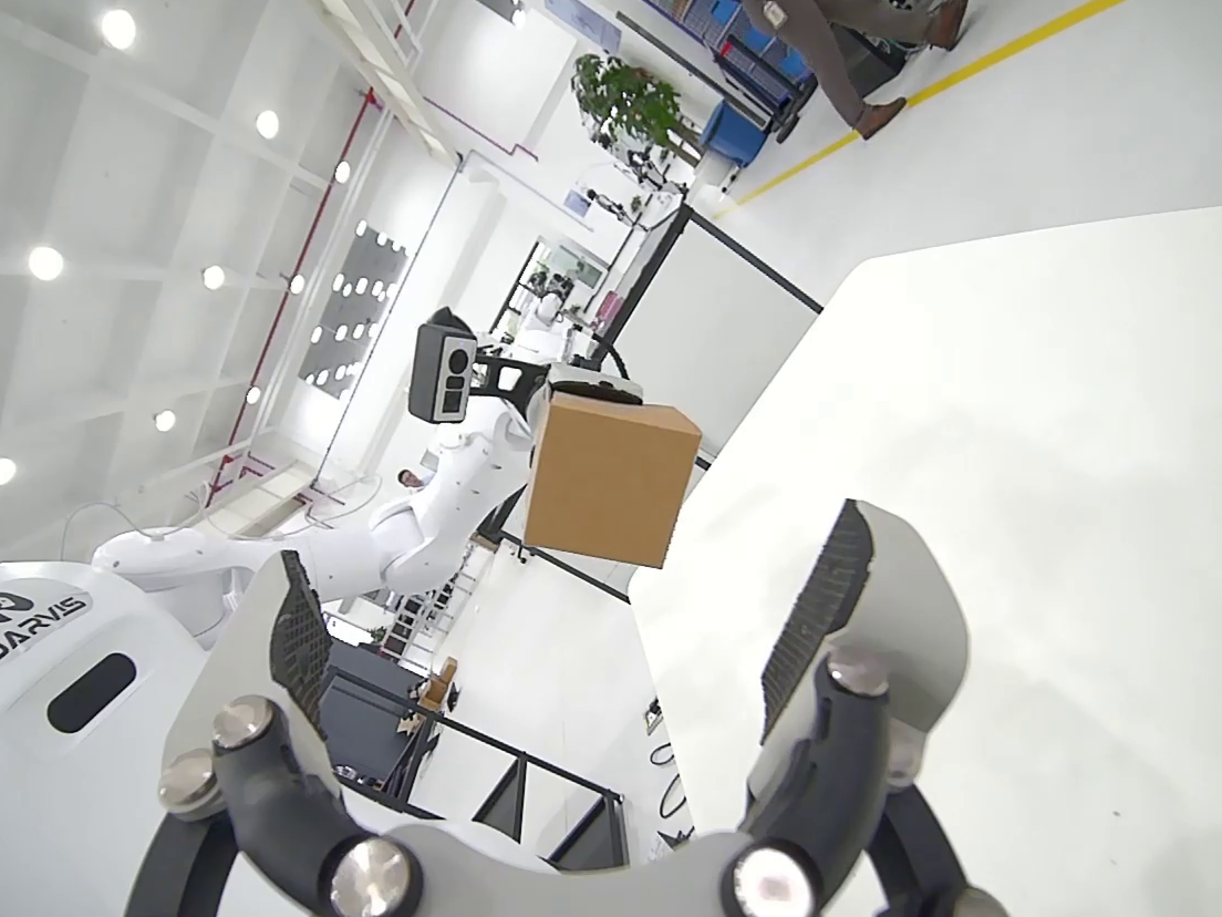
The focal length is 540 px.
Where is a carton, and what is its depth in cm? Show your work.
Position in the image: (608, 478)
Endpoints: (532, 464), (686, 491)
Size in the image = √((686 − 532)² + (491 − 464)²) = 156 px
Real size ≈ 8.7 cm
Distance from the camera = focal length × real size / size in the image = 540 × 8.7 / 156 = 30.1 cm
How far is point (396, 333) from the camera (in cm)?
551.9
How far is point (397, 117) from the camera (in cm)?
524.1
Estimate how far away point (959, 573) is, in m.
0.365
